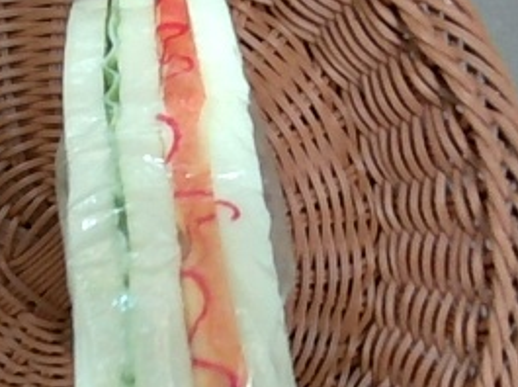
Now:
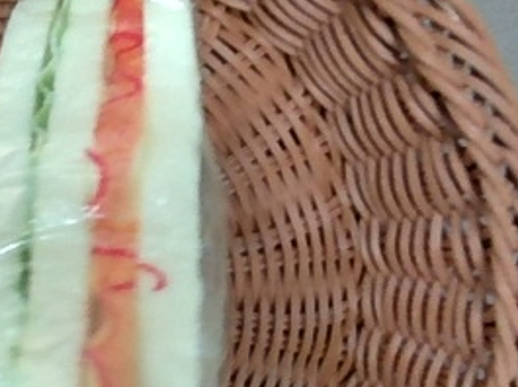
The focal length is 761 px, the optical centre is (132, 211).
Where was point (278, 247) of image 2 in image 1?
[303, 210]
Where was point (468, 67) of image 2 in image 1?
[461, 43]
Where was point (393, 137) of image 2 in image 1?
[400, 108]
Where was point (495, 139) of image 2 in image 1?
[487, 104]
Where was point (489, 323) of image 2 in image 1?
[489, 265]
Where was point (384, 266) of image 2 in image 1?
[396, 224]
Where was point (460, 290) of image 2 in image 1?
[463, 238]
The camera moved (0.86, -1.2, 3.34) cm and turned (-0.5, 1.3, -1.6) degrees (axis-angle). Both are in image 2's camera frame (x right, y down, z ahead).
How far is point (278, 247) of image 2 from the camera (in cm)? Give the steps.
Same point in image 1: (303, 210)
Lens distortion: small
Corrected for the turn = (303, 210) rotated by (0.5, -1.3, 1.6) degrees = (285, 208)
Parallax in y = 208 - 247 = -39 px
Pixels from centre = 208 - 211 = -3 px
Depth = (focal length * move down - pixels from centre * move ahead) / parallax = (761 * (-1.2) - (-3) * 3.34) / (-39) = (-913.2 - (-10.02)) / (-39) = -903.18 / (-39) = 23.2 cm
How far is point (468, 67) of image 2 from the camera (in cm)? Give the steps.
Same point in image 1: (461, 43)
Lens distortion: small
Corrected for the turn = (461, 43) rotated by (0.5, -1.3, 1.6) degrees = (446, 47)
Parallax in x = 446 - 468 = -22 px
Pixels from centre = 446 - 132 = 314 px
Depth = (focal length * move right - pixels from centre * move ahead) / parallax = (761 * 0.86 - 314 * 3.34) / (-22) = (654.46 - 1048.76) / (-22) = -394.3 / (-22) = 17.9 cm
